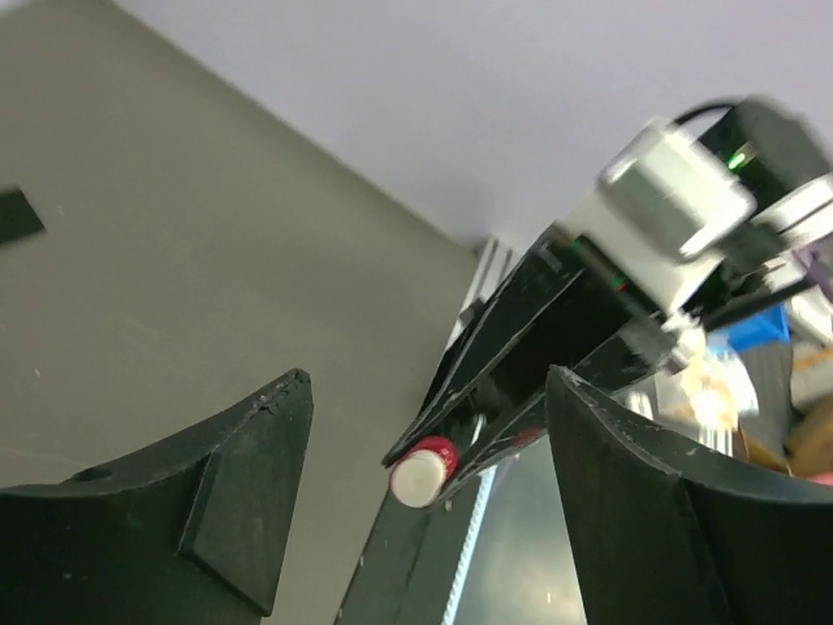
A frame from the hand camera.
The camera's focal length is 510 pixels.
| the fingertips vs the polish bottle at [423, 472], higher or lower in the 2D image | higher |
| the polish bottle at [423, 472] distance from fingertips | 1.5 in |
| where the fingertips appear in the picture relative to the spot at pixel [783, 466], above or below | above |
